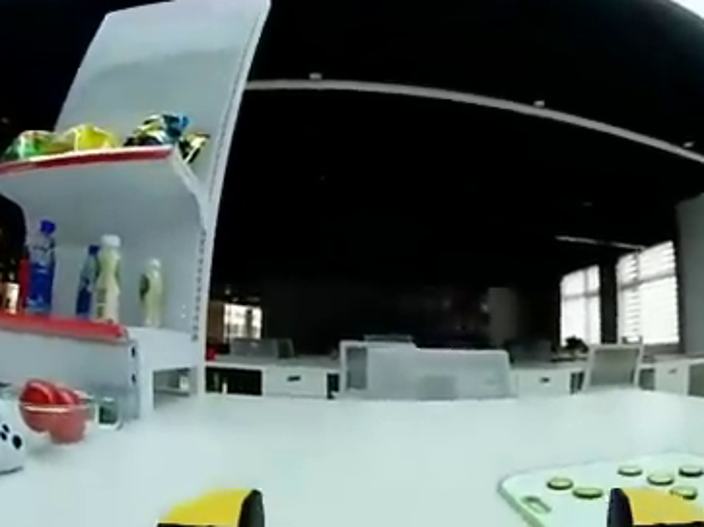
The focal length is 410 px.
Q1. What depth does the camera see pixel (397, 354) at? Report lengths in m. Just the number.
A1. 1.19

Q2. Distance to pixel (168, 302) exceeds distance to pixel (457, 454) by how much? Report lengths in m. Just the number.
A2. 0.47

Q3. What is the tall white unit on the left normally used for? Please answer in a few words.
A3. Displaying and storing goods

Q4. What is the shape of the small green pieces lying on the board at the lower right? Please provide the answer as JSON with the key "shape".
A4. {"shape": "round"}

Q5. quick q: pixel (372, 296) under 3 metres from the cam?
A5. nope

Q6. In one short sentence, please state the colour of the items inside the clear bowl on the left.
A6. The items inside the clear bowl are red.

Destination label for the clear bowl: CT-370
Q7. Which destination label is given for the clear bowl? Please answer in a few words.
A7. CT-370

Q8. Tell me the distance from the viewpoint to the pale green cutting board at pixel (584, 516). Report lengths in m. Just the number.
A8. 0.26

